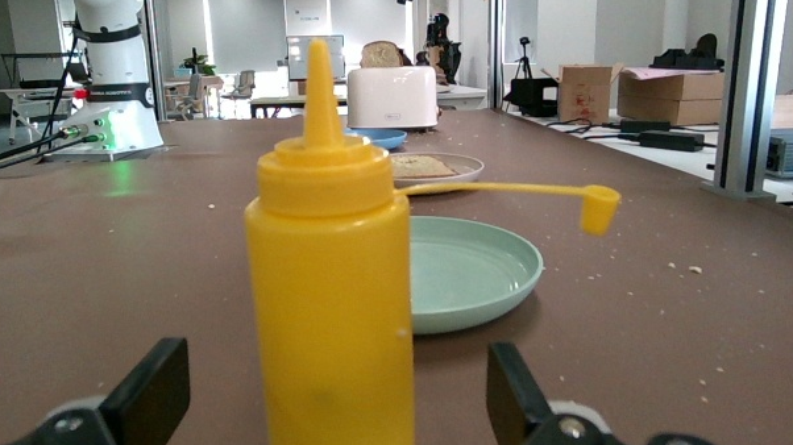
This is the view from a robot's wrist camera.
Input: In the image from the wrist camera, what shift lines the gripper up on the yellow bottle? Report lengths in metres. Tell me briefly.
Output: About 0.002 m left and 0.050 m up.
Input: right shift needed to reach the mint-green plate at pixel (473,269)? (Y/N)
Output: Y
Input: Tell me whether the jaws would still fall short of the mint-green plate once pushed 0.53 m along their axis. (Y/N)
Output: N
